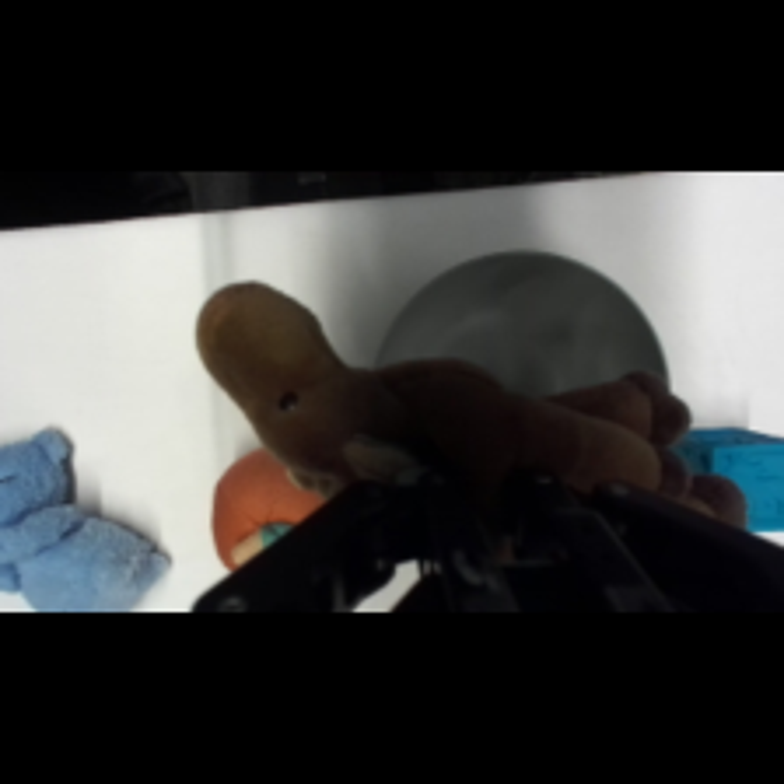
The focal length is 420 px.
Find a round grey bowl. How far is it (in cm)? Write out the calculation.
Pixel: (544, 323)
Opposite edges: (397, 323), (645, 323)
Size in the image = 645 − 397 = 248 px
Physical size ≈ 16.0 cm
Depth = focal length × physical size ÷ size in the image = 420 × 16.0 ÷ 248 = 27.1 cm
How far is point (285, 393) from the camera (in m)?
0.14
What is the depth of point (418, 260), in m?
0.31
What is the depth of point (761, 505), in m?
0.27
